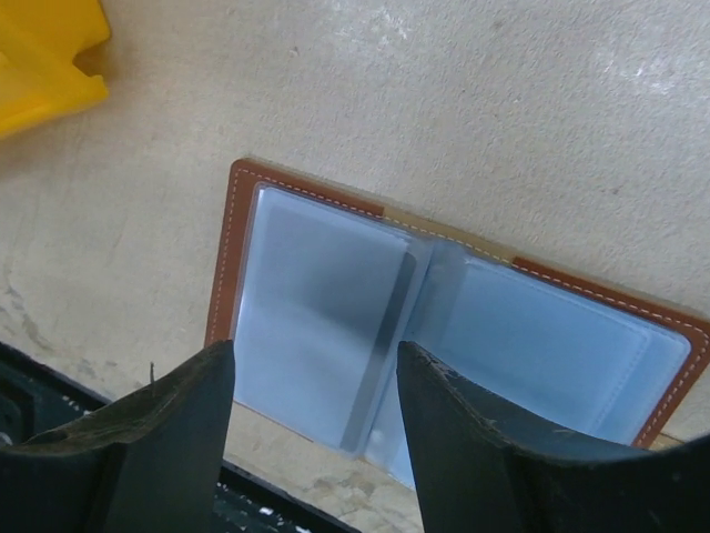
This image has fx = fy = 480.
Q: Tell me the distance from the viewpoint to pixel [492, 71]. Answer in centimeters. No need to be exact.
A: 14 cm
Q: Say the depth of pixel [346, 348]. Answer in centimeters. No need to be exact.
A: 17 cm
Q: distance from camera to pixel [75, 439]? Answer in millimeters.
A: 67 mm
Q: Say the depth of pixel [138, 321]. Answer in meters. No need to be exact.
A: 0.22 m
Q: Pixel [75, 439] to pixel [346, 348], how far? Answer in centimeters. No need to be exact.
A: 11 cm
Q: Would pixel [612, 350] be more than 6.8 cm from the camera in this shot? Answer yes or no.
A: Yes
